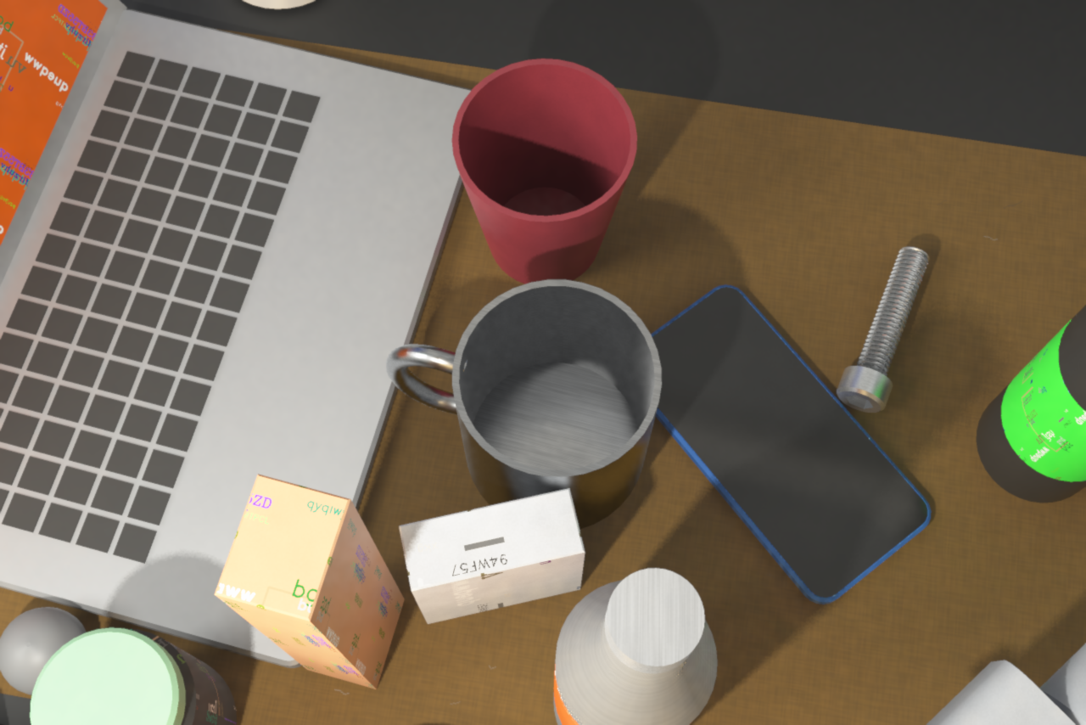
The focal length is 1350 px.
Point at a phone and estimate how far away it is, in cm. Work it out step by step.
Location: (781, 446)
Edges: (673, 317), (879, 564)
Span in the image = √((879 − 673)² + (564 − 317)²) = 322 px
Real span ≈ 15.8 cm
Depth = focal length × real span / span in the image = 1350 × 15.8 / 322 = 66.2 cm
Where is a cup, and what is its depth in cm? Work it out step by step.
Location: (544, 165)
Edges: (513, 64), (592, 261)
Span in the image = √((592 − 513)² + (261 − 64)²) = 212 px
Real span ≈ 10.8 cm
Depth = focal length × real span / span in the image = 1350 × 10.8 / 212 = 68.8 cm
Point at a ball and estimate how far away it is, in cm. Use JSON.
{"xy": [35, 643], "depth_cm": 60.1}
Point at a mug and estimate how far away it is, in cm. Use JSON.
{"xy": [547, 395], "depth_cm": 67.8}
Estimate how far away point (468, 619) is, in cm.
64.4
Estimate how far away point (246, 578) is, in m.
0.457
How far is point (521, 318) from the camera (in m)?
0.621
